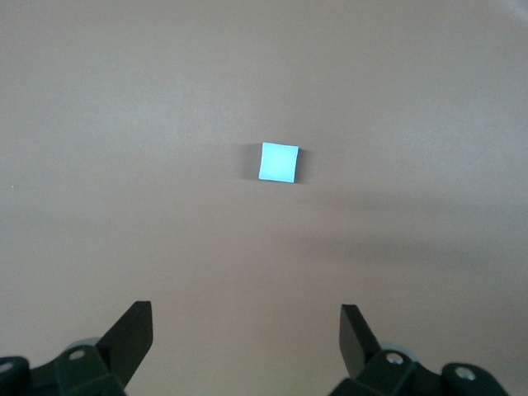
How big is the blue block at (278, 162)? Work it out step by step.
Real size ≈ 6.2 cm
Edges: (276, 181), (280, 144)
Size in pixels = √((280 − 276)² + (181 − 144)²) = 37 px
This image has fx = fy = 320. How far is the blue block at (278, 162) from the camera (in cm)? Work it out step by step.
Distance from the camera = focal length × real size ÷ size in pixels = 320 × 6.2 ÷ 37 = 53.6 cm
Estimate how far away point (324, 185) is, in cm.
60.1
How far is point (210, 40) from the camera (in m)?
0.573
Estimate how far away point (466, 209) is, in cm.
59.9
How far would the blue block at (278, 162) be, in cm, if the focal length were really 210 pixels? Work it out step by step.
Distance from the camera = focal length × real size ÷ size in pixels = 210 × 6.2 ÷ 37 = 35.2 cm
